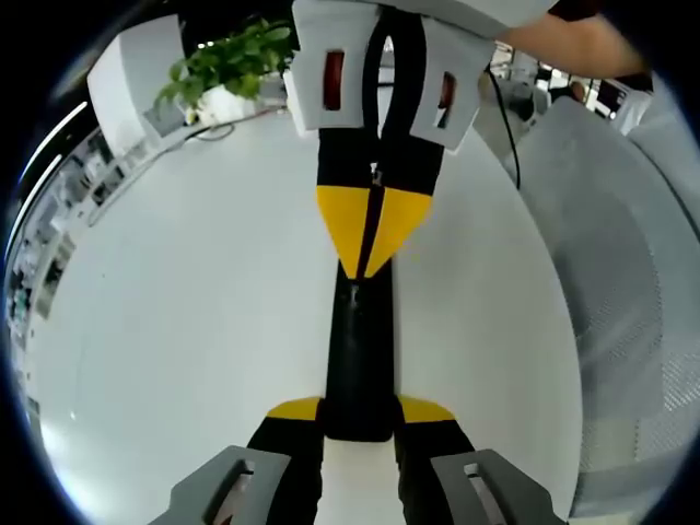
The distance between the lens and pixel x=301, y=148 is 30.0 cm.
The camera's distance to pixel x=528, y=156 comes out to 22.2 cm.
Pixel x=388, y=116 sits 7.6 cm from the camera.
From the viewpoint of this photo, pixel x=251, y=384 is 13.0 cm away.
